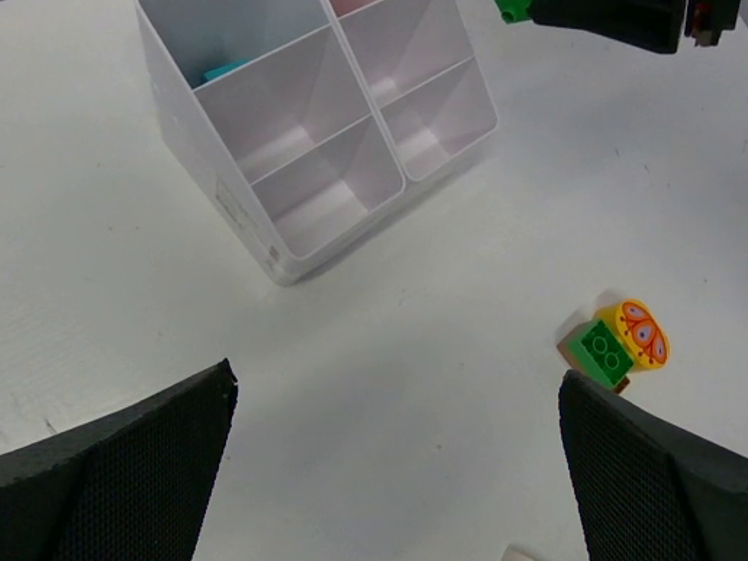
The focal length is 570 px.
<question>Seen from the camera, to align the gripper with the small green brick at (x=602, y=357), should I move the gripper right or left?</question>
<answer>Right.</answer>
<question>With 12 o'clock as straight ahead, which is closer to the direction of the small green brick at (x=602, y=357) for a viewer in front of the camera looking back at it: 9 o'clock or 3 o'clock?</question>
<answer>9 o'clock.</answer>
